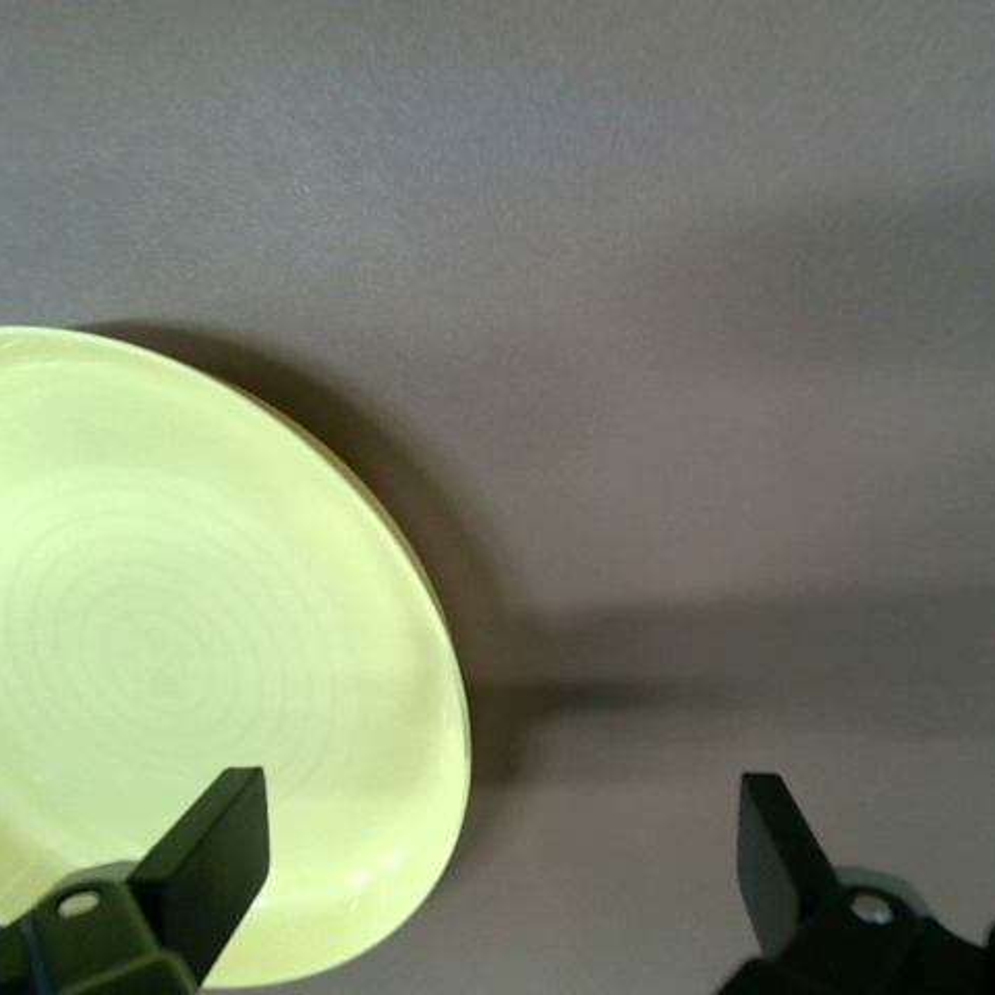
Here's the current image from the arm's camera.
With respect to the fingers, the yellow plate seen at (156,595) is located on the left.
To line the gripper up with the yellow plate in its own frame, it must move 1.2 in up.
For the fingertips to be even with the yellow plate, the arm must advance 1.7 in.
